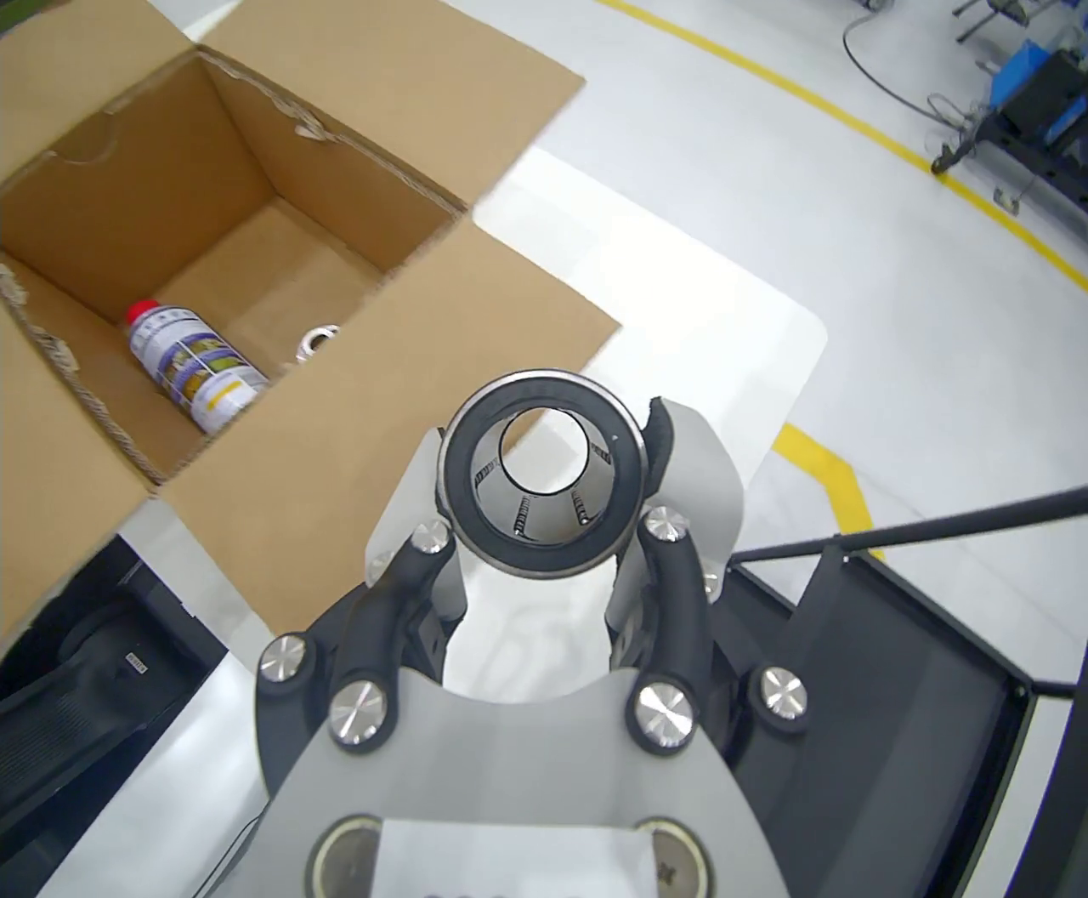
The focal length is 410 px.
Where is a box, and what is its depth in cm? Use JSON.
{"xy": [292, 173], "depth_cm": 36.6}
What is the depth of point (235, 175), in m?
0.392
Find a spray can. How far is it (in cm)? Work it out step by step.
Location: (201, 372)
Edge pixels: (160, 385), (213, 331)
Span in pixels = √((213 - 160)² + (385 - 331)²) = 76 px
Actual span ≈ 5.8 cm
Distance = focal length · actual span / span in pixels = 410 · 5.8 / 76 = 31.3 cm
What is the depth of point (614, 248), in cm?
44.6
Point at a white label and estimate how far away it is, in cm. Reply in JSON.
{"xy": [421, 859], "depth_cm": 4.4}
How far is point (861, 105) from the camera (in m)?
1.601
